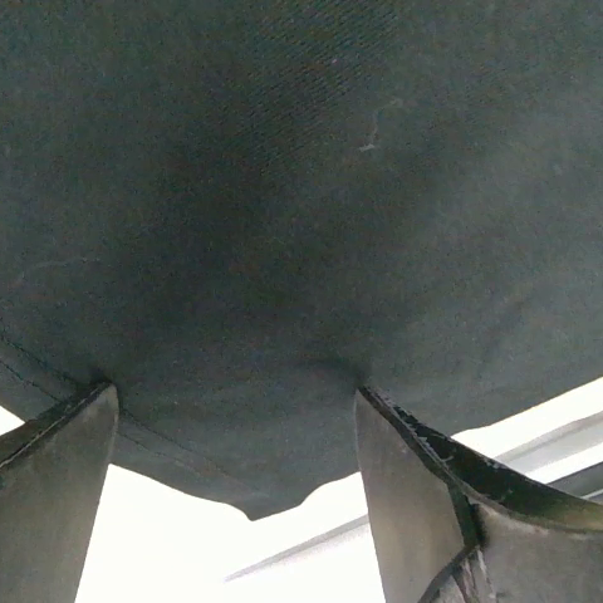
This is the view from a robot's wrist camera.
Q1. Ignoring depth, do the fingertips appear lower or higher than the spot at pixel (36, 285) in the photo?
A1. lower

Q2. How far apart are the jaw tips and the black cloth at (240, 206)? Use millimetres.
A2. 62 mm

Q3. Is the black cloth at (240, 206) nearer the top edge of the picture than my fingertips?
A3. yes

